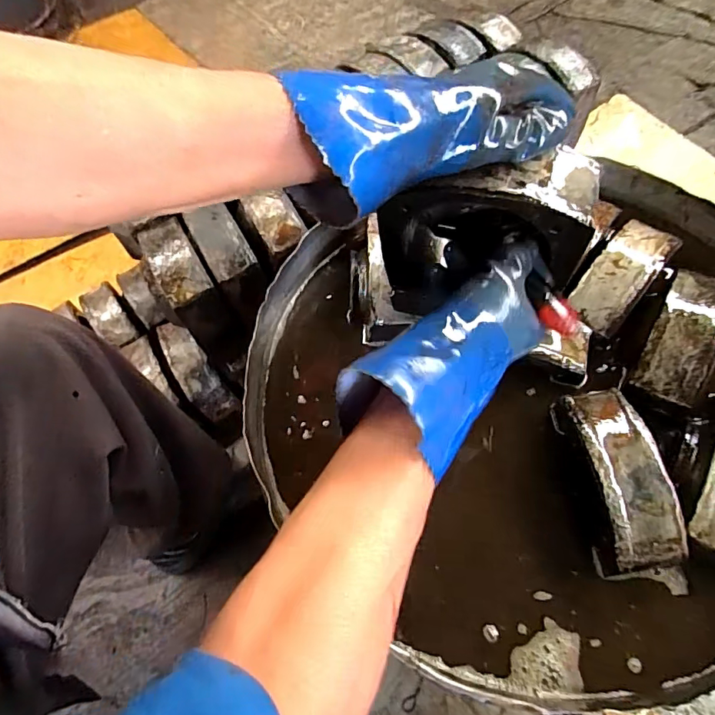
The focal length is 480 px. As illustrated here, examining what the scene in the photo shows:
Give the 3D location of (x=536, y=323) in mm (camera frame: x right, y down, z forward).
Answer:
(133, -25, 352)

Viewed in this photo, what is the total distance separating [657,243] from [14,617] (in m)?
0.650

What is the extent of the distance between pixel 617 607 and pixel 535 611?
68mm

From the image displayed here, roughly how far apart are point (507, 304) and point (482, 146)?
108mm

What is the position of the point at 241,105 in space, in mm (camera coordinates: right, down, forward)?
(-64, -138, 260)

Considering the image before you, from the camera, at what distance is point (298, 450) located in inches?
19.42

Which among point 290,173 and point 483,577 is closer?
point 290,173

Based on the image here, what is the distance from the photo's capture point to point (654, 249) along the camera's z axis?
522 millimetres

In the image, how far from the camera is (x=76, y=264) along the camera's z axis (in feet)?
3.661

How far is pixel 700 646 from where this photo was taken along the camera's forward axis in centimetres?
38.0

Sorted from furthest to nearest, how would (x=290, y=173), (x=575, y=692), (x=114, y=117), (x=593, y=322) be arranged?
(x=593, y=322)
(x=575, y=692)
(x=290, y=173)
(x=114, y=117)

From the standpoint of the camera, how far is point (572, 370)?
18.59 inches

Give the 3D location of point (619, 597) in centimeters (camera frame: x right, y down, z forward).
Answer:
(22.2, 20.4, 40.3)

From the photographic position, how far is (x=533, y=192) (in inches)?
12.92

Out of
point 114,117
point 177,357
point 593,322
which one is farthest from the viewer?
point 177,357

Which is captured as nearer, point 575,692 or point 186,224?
point 575,692

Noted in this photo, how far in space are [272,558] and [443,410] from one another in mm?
127

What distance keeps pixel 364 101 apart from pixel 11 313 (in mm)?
338

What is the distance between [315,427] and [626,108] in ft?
3.984

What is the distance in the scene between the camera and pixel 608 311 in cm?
50.1

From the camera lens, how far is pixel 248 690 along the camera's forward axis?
20.5cm

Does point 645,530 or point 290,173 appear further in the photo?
point 645,530

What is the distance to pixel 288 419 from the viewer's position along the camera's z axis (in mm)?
507
